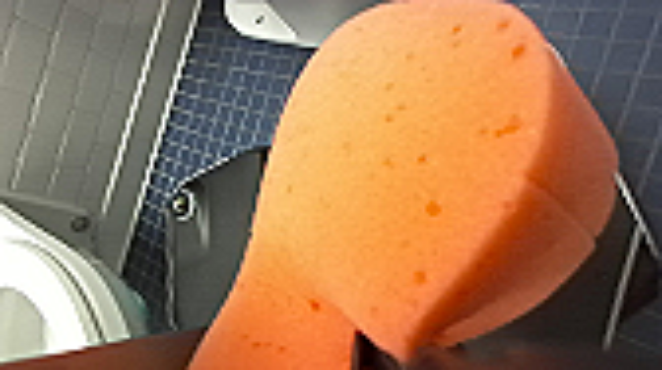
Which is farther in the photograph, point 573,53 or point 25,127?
point 25,127

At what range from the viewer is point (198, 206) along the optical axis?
2.011 feet

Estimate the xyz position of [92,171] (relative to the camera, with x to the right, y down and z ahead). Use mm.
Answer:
(-632, -46, 944)

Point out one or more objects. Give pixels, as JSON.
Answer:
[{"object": "orange sponge", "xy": [435, 186]}]

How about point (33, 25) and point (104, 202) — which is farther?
point (104, 202)

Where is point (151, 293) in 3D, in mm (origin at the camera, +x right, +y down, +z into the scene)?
(-509, 316, 1027)

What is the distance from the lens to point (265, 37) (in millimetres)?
888

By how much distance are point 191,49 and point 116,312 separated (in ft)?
2.596

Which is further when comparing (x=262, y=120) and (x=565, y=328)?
(x=262, y=120)

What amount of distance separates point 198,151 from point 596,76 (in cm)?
92.4

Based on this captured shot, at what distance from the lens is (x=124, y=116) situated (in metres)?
0.966

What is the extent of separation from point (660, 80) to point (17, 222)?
1.143m

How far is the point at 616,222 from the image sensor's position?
12.54 inches

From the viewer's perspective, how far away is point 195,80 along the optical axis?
102.2 centimetres

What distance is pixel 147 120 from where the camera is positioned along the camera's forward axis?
1.016 metres

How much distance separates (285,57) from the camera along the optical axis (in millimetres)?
881

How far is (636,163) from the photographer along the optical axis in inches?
21.63

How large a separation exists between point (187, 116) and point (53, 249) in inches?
21.22
